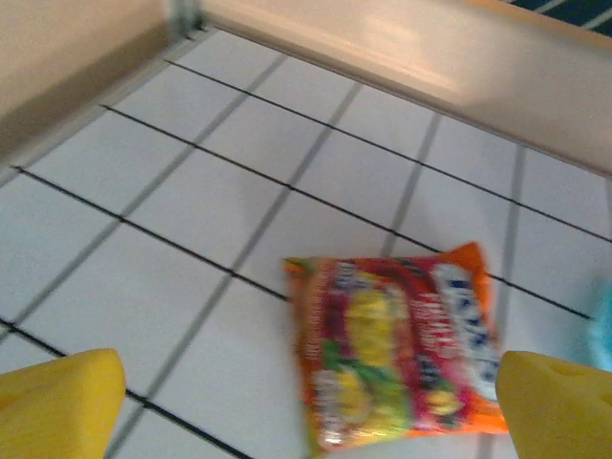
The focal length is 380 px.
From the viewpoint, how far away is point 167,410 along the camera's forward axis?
0.729 ft

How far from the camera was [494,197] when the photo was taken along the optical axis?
37.2cm

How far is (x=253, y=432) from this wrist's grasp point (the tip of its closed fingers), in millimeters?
156

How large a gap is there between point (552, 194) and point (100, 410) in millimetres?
433

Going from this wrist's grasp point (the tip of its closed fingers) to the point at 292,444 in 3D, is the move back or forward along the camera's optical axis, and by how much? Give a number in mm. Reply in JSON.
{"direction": "forward", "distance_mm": 127}

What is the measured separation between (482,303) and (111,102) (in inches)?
15.07

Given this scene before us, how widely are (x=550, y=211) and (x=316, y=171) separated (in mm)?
235

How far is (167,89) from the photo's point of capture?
40.0cm

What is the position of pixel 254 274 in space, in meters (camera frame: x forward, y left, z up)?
(0.284, 0.037, -0.032)

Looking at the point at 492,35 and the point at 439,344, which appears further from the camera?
the point at 492,35

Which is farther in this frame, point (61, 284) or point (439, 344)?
point (61, 284)

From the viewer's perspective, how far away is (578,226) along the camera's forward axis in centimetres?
36.4

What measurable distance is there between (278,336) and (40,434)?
0.197 metres

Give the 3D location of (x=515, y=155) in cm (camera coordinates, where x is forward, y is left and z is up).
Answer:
(41.6, -23.5, 8.5)

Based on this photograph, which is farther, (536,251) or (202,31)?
(202,31)

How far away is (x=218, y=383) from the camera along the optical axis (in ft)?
0.771

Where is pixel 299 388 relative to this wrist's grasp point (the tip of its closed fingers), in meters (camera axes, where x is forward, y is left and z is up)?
(0.146, 0.004, -0.066)

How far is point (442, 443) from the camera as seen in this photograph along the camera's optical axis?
233mm

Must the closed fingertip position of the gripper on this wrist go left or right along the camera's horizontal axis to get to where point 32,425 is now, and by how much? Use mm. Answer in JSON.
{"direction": "left", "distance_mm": 48}

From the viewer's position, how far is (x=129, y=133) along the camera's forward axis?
1.160 ft

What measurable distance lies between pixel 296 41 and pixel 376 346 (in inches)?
16.09

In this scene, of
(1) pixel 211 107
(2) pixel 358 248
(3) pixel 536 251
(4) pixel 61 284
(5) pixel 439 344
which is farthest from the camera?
(1) pixel 211 107

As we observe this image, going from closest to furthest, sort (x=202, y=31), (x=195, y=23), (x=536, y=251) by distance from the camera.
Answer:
1. (x=536, y=251)
2. (x=202, y=31)
3. (x=195, y=23)

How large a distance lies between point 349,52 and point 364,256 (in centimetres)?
29.1

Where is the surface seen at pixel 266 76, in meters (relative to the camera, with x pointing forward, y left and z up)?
(0.437, 0.044, 0.179)

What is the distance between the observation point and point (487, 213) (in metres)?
0.357

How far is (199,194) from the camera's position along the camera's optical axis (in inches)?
12.66
